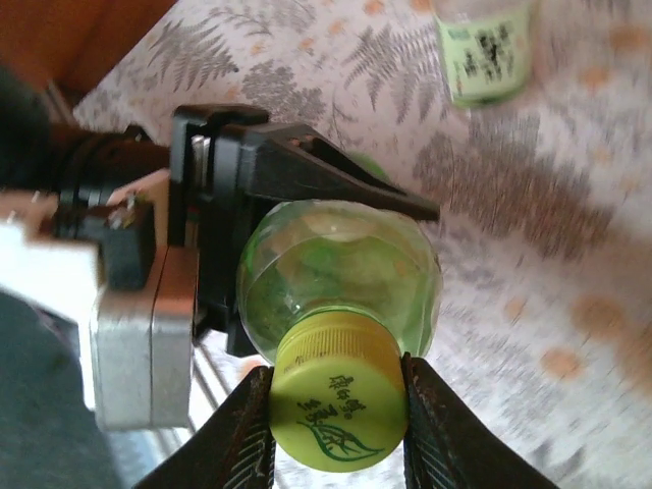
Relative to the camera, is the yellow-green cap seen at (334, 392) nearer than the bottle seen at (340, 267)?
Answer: yes
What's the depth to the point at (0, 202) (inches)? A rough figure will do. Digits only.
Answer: 4
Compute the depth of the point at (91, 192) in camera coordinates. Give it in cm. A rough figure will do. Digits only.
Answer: 16
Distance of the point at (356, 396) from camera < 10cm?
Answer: yes
